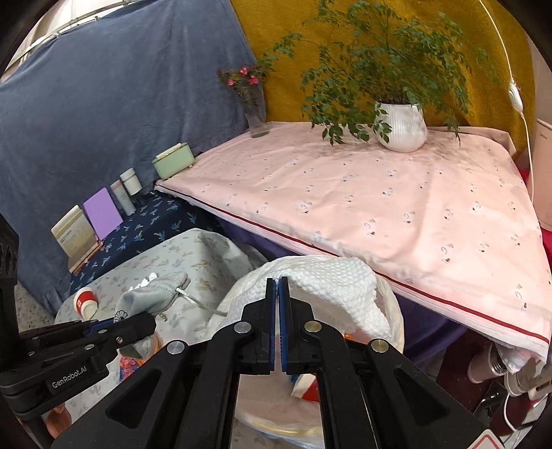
* **range to point (275, 231):** 14.8 inches
* **estimated depth of point (258, 160):** 27.3 inches
* **point (335, 91) behind point (260, 364) (depth):** 14.6 inches
